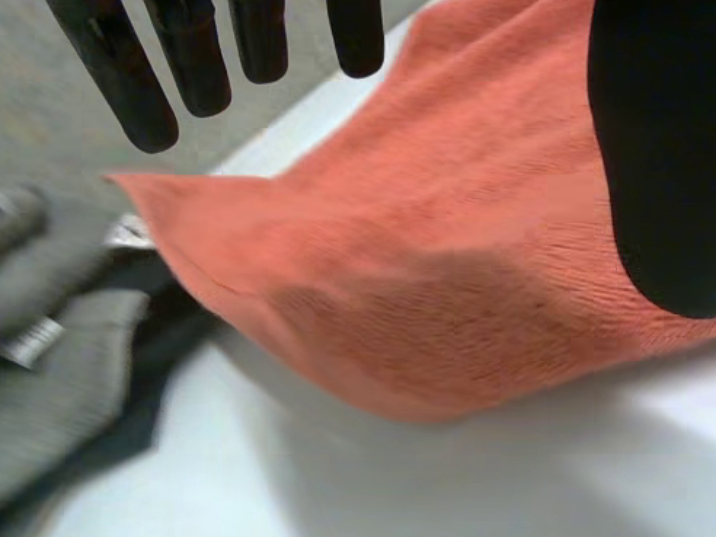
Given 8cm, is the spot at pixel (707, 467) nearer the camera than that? no
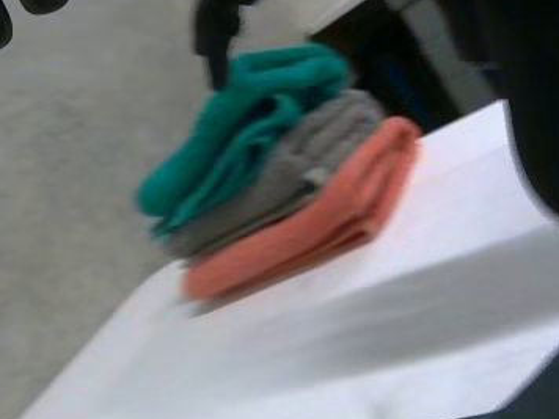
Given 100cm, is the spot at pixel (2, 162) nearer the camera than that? yes
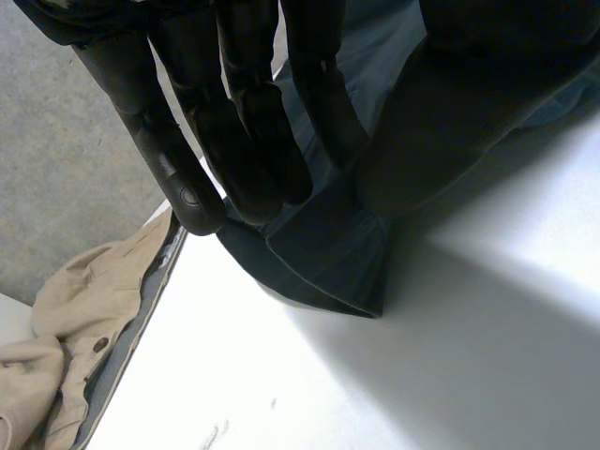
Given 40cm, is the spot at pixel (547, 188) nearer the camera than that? yes
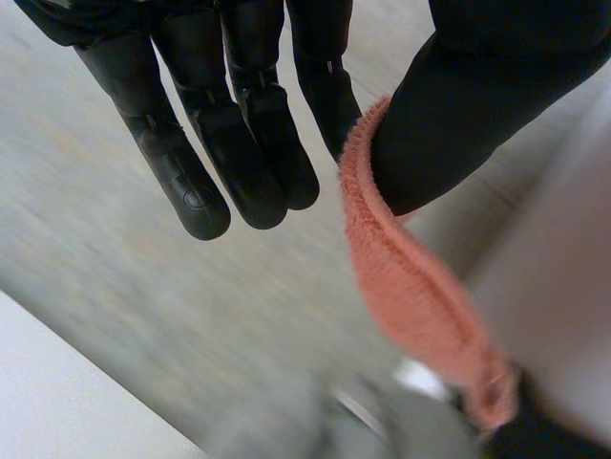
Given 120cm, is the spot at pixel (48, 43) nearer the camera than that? yes
